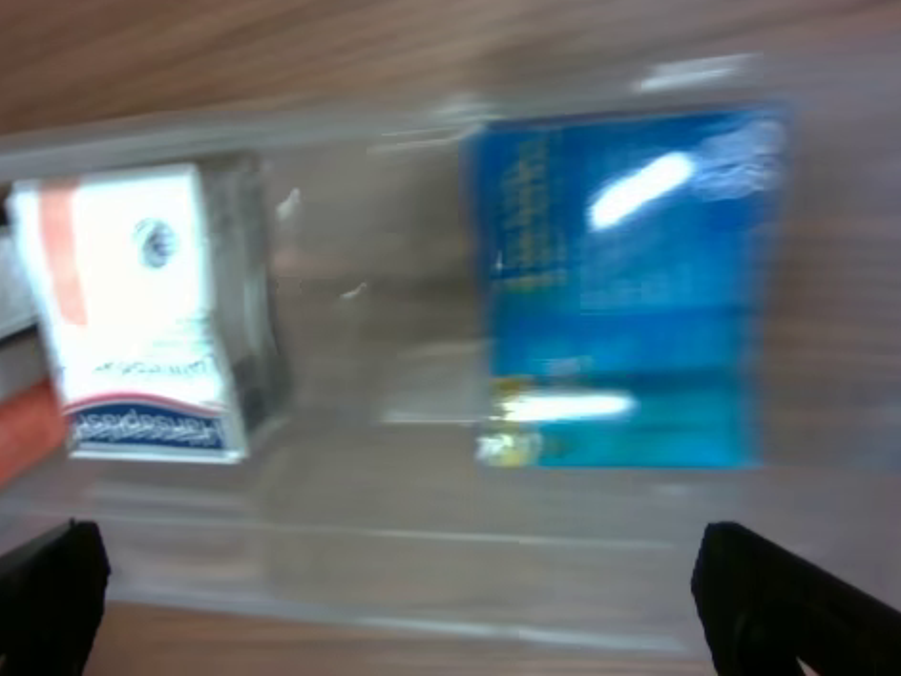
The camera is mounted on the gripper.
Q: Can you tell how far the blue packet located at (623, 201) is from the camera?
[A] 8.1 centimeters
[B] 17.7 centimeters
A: [B] 17.7 centimeters
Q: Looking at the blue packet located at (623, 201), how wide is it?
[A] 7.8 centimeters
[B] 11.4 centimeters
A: [A] 7.8 centimeters
